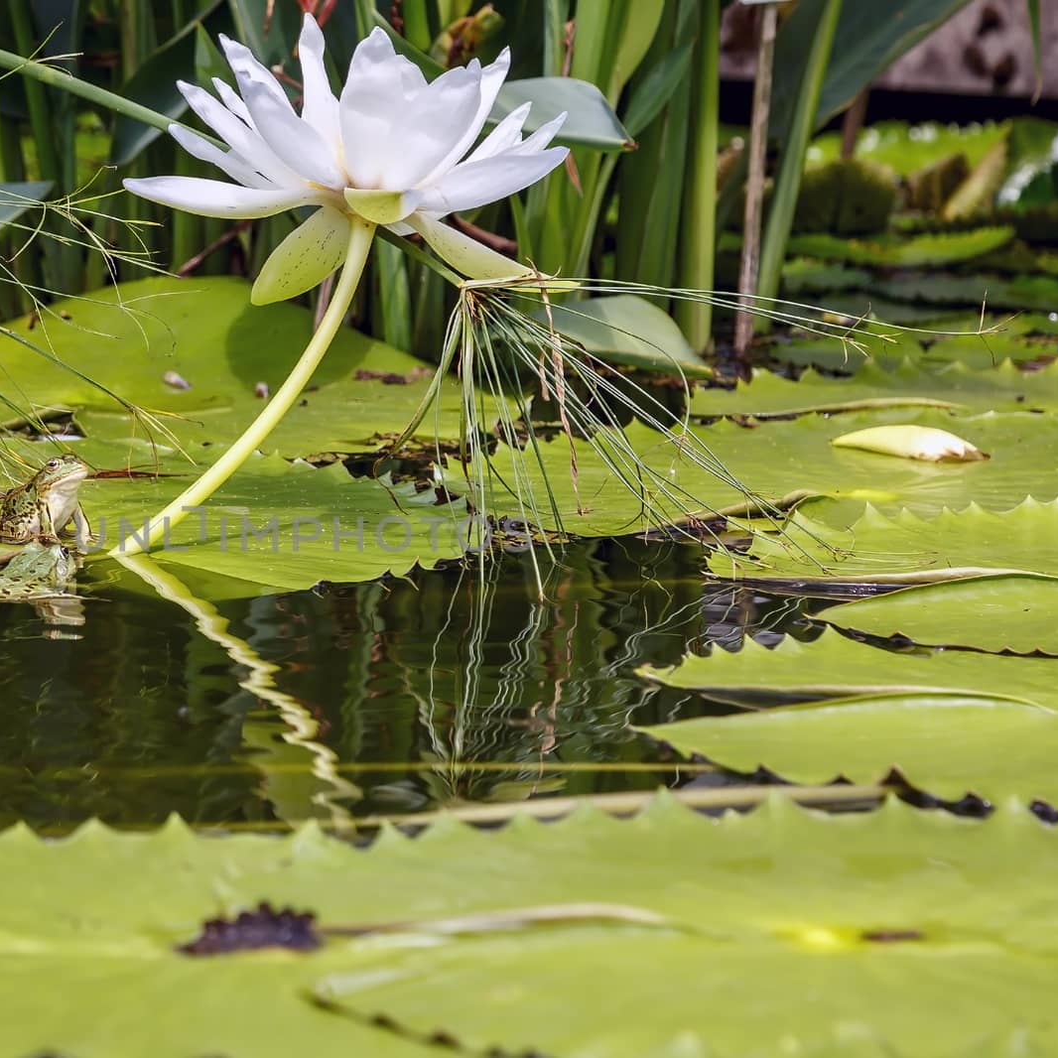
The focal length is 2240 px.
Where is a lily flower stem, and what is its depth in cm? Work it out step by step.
Location: (273, 405)
Edge pixels: (124, 555), (375, 227)
Size in pixels = √((375 - 124)² + (555 - 227)²) = 413 px
Physical size ≈ 15.7 cm
Depth = focal length × physical size / size in pixels = 2240 × 15.7 / 413 = 85.2 cm
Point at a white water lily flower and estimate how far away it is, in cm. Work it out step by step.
Location: (355, 158)
Edge pixels: (124, 183), (569, 151)
Size in pixels = √((569 - 124)² + (183 - 151)²) = 446 px
Physical size ≈ 16.4 cm
Depth = focal length × physical size / size in pixels = 2240 × 16.4 / 446 = 82.4 cm
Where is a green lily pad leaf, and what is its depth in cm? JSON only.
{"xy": [219, 539], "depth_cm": 92.2}
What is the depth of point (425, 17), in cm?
124.6
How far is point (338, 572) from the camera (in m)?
0.879
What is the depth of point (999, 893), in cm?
60.5
